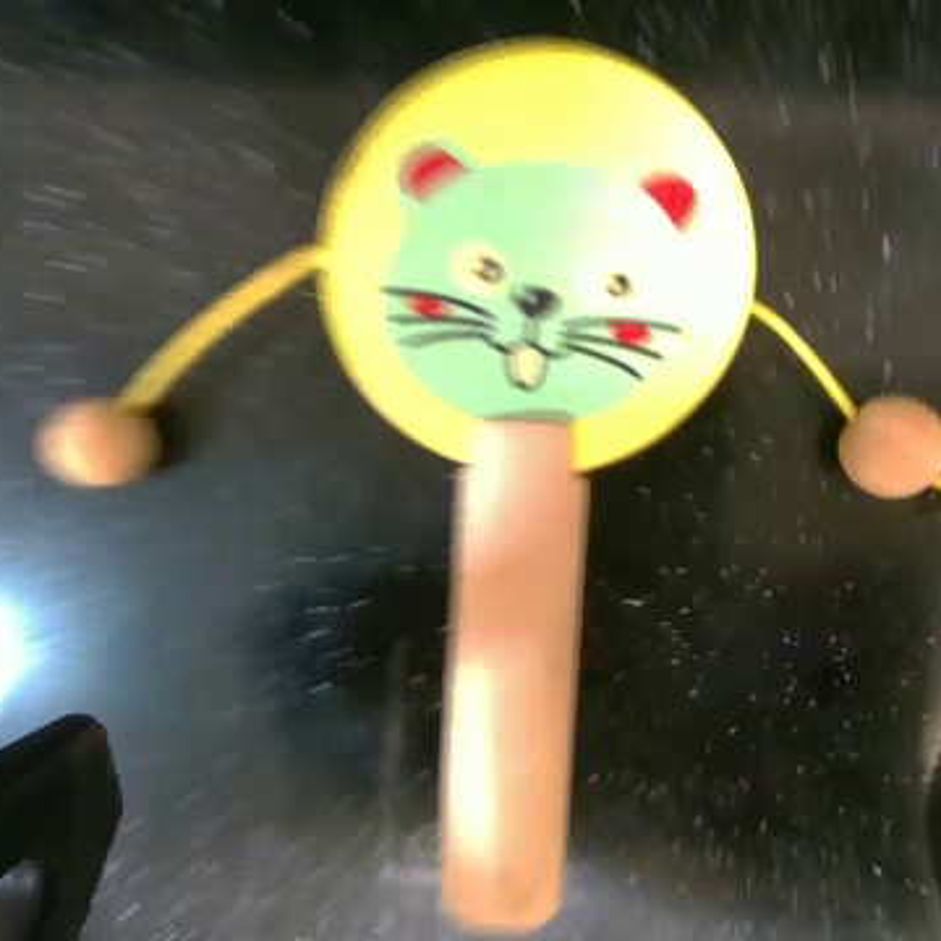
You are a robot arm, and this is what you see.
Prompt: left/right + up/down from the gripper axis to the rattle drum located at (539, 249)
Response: 0.1 in to the right; 2.1 in up.

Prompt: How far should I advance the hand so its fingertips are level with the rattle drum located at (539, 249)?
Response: 0.7 in.

